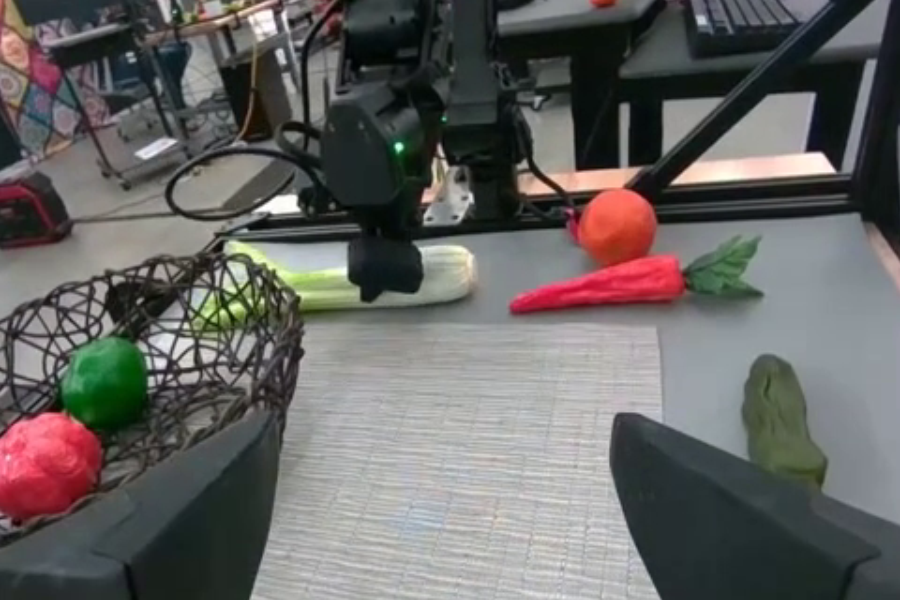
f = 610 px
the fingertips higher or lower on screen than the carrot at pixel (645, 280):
lower
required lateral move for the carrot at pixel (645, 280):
right
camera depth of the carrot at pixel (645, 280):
502 mm
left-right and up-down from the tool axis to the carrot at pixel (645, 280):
right by 199 mm / down by 76 mm
